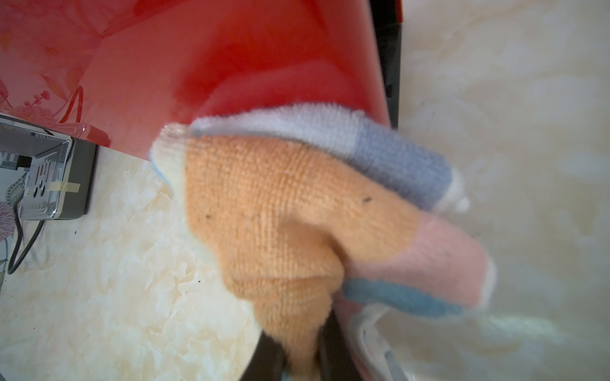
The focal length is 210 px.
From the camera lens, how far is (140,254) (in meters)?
0.24

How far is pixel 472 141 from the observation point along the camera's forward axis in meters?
0.11

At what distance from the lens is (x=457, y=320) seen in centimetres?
10.4

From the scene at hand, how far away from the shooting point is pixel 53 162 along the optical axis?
32.4 cm

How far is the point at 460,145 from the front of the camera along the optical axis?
0.12m

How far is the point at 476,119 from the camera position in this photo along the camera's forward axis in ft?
0.37

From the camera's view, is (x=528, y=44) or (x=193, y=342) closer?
(x=528, y=44)

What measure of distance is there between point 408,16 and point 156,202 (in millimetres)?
282

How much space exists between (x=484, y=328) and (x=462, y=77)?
12.0 centimetres

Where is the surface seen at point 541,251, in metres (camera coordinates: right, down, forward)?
(0.109, 0.029, 0.095)

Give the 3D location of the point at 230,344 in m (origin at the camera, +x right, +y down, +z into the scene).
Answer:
(-0.052, 0.117, 0.165)

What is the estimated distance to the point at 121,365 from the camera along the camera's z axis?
0.23 meters

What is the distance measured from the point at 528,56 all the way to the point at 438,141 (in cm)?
5.4

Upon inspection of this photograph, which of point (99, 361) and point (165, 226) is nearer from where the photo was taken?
point (165, 226)

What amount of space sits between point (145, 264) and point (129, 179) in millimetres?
111

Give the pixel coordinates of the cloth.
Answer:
[280, 203]

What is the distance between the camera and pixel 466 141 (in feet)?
0.38

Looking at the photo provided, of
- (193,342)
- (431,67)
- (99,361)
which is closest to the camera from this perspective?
(431,67)
